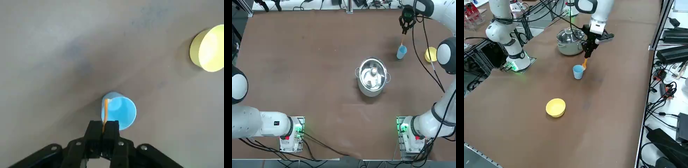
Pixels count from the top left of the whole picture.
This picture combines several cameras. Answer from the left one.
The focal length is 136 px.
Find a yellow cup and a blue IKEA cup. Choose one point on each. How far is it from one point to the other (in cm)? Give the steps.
Yellow cup: pixel (208, 48), depth ≈ 39.1 cm
Blue IKEA cup: pixel (119, 110), depth ≈ 36.5 cm
Offset across the image ≈ 31.5 cm
Depth offset = 39.1 - 36.5 = 2.6 cm
Distance = sqrt(offset across the image^2 + depth offset^2) = sqrt(31.5^2 + 2.6^2) = 31.6 cm
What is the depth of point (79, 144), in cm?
10.1
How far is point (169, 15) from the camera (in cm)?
33.5
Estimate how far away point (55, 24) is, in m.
0.280
